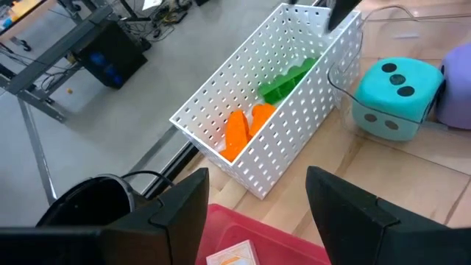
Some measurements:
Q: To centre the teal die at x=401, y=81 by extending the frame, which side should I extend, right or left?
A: right
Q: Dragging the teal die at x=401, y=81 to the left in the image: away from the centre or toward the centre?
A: toward the centre
